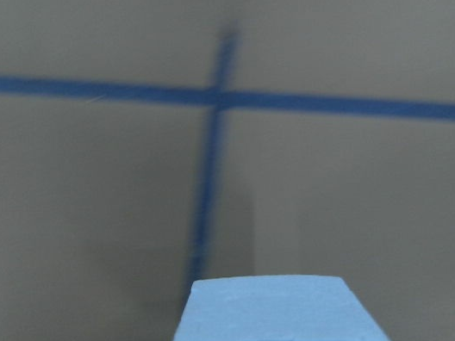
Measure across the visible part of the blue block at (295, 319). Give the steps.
Physical size ≈ 6.1 cm
Opposite edges: (181, 319), (372, 319)
Size in the image = 372 − 181 = 191 px
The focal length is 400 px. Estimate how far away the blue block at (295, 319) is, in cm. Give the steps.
Depth = focal length × physical size / size in the image = 400 × 6.1 / 191 = 12.8 cm
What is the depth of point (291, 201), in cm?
21.2
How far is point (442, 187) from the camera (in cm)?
21.4
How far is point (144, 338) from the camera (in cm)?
21.0
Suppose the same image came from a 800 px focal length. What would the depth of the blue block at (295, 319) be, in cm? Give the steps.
Depth = focal length × physical size / size in the image = 800 × 6.1 / 191 = 25.5 cm
